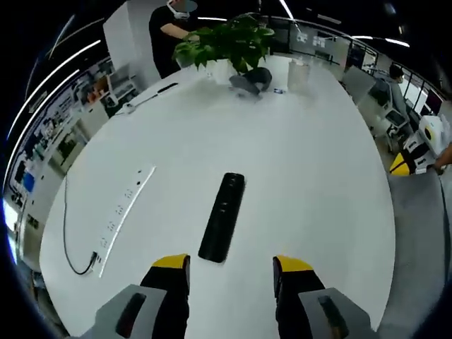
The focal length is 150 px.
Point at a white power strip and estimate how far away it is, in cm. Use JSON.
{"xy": [121, 215], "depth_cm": 24.5}
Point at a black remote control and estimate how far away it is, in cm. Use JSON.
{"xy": [222, 217], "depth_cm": 22.3}
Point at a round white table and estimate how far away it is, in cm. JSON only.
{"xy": [296, 162], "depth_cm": 28.5}
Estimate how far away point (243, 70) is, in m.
0.441
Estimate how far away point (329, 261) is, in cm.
17.7
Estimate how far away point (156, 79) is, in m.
1.686
